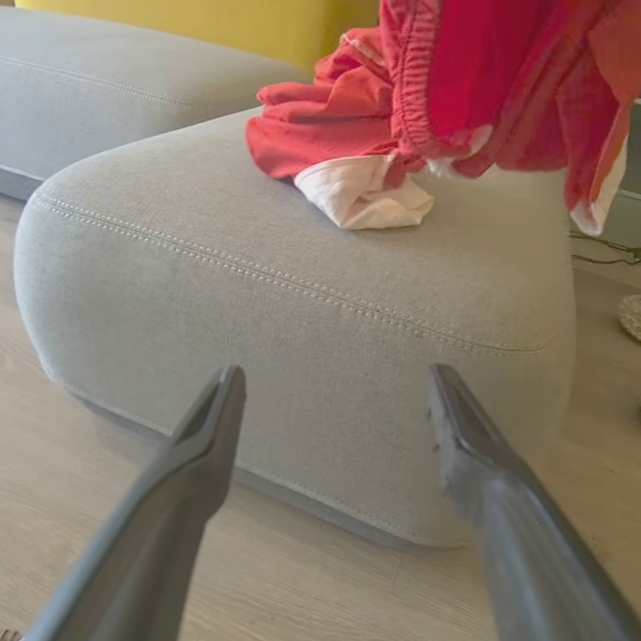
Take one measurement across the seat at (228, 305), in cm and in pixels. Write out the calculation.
True span: about 54.0 cm
Opposite edges: (14, 260), (571, 378)
Span in pixels = sqrt((571 - 14)^2 + (378 - 260)^2) = 569 px
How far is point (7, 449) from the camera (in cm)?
58.1
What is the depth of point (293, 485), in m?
0.470
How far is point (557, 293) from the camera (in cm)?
41.9
